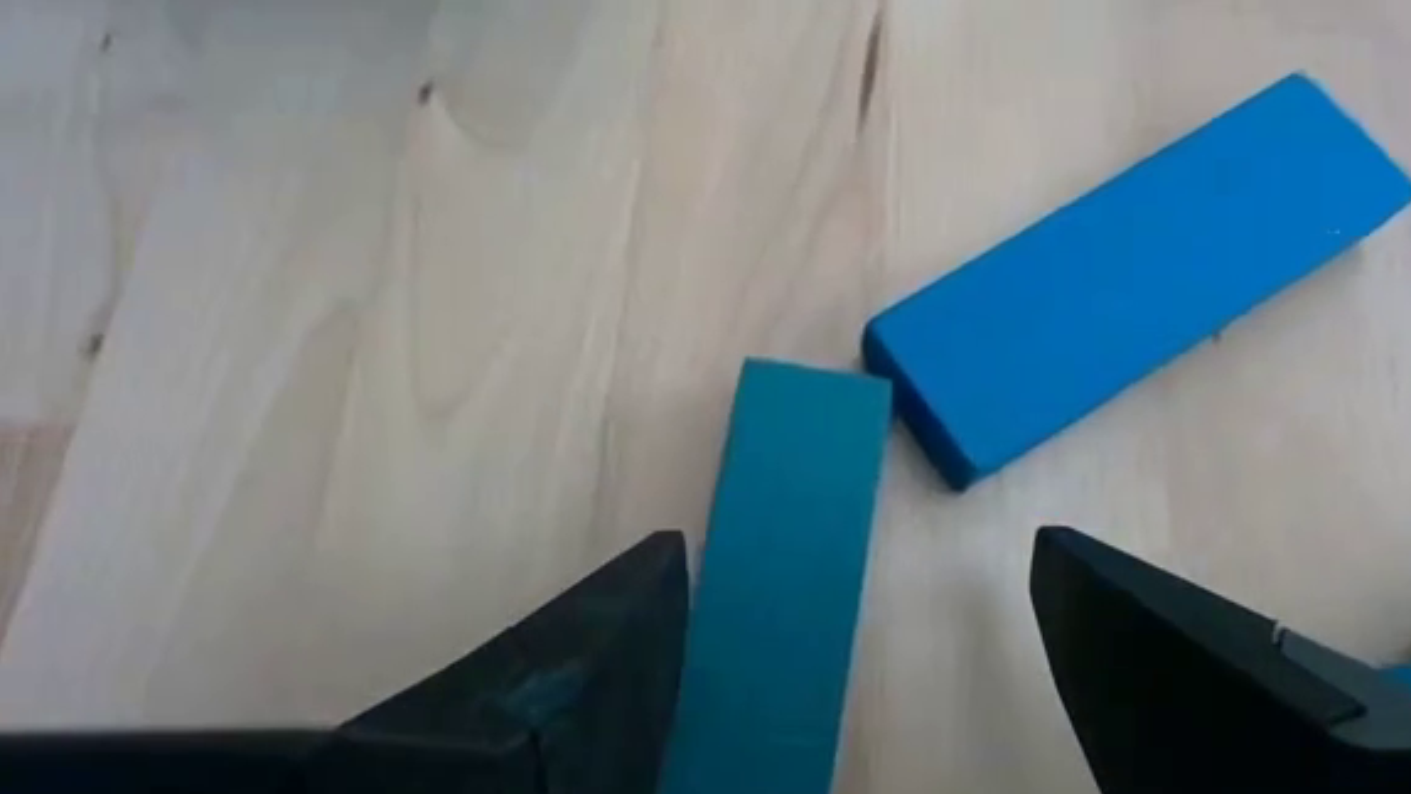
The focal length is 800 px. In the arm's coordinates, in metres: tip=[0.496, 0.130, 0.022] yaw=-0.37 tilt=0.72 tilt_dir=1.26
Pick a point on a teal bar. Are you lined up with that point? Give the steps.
Teal bar: pixel (778, 625)
Where the gripper would land if it went straight down: (851, 589)
Error right in the image ~ -0.010 m
Error up in the image ~ -0.005 m
Image right, in the arm's axes = (cos(yaw), sin(yaw)) = (cos(-0.37), sin(-0.37)) = (0.932, -0.362)
Image up, in the arm's axes = (-sin(yaw), cos(yaw)) = (0.362, 0.932)
Move = error right * image right + error up * image up = -0.010 * (0.932, -0.362) + (-0.005) * (0.362, 0.932) = (-0.011, -0.001) m
New position = tip + move = (0.496, 0.130) + (-0.011, -0.001) = (0.485, 0.129) m
Distance to move = sqrt((-0.011)**2 + (-0.001)**2) = 0.011 m
Lined up (within 0.02 m)? 0.011 < 0.02, so yes
